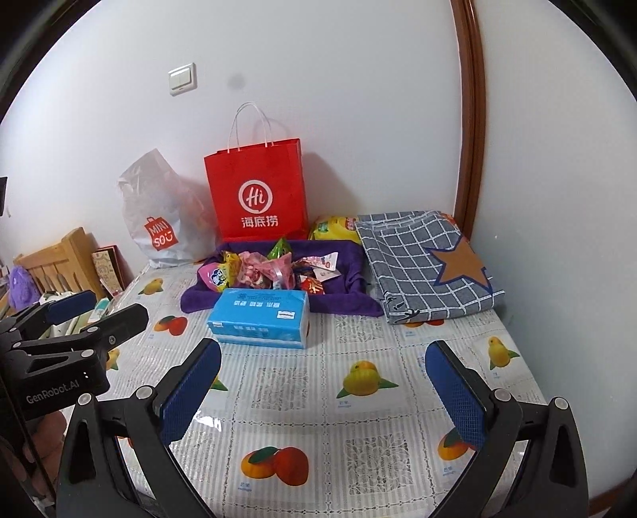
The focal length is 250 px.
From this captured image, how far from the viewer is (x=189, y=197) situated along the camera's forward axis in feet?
1.792

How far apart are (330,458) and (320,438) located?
3.1 centimetres

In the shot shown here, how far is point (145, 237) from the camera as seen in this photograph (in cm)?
54.1

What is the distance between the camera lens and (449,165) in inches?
23.68

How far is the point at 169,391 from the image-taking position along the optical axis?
0.216ft

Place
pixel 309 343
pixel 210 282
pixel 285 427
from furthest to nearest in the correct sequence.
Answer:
pixel 210 282 > pixel 309 343 > pixel 285 427

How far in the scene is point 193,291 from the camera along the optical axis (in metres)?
0.444

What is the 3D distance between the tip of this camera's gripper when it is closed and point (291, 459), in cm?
21.7

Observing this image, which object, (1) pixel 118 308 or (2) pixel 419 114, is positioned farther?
(2) pixel 419 114

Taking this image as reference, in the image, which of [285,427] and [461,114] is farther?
[461,114]

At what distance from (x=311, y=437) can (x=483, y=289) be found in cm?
40.0

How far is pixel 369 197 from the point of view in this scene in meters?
0.665

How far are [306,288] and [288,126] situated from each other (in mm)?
424

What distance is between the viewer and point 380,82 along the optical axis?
48.1 centimetres

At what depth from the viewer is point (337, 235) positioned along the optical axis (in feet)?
1.986

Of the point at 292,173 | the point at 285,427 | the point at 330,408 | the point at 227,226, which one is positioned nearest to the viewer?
the point at 285,427

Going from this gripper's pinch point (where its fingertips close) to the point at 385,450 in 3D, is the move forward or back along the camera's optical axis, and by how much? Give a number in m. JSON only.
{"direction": "forward", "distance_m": 0.103}

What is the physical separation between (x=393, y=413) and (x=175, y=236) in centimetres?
60.0

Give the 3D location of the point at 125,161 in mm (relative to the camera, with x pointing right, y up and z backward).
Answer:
(-653, 362, -553)

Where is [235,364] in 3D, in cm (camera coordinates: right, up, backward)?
(-13.8, -14.7, -35.0)

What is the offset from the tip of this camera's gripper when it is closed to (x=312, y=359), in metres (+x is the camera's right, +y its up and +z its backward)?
(-0.017, -0.098, -0.229)

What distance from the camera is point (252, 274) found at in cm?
48.0

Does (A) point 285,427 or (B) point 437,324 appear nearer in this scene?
(A) point 285,427

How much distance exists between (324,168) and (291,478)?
661 millimetres

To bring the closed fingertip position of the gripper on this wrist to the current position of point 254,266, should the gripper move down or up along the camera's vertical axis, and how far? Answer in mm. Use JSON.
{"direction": "up", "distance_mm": 46}

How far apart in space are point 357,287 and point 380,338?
0.103 meters

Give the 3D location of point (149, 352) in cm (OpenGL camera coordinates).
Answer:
(-32.4, -15.2, -35.8)
